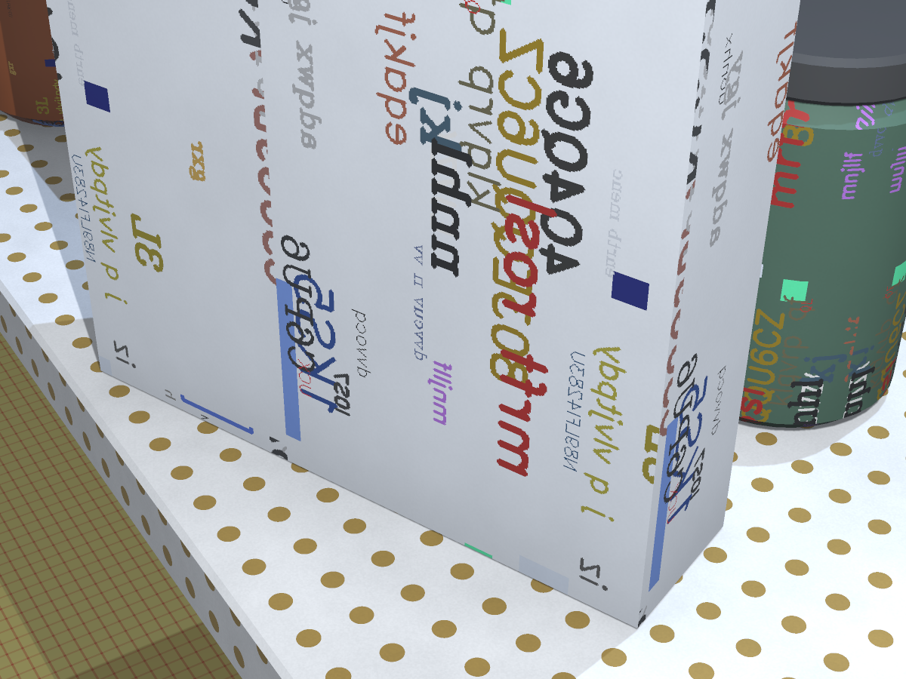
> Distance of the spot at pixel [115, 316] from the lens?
approximately 518mm
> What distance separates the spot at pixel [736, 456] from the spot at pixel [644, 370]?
approximately 125mm
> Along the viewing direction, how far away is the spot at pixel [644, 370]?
approximately 391mm
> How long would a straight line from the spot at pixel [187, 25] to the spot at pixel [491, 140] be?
approximately 102mm
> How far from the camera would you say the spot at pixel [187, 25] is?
approximately 430mm
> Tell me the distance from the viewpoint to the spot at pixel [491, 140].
approximately 385mm
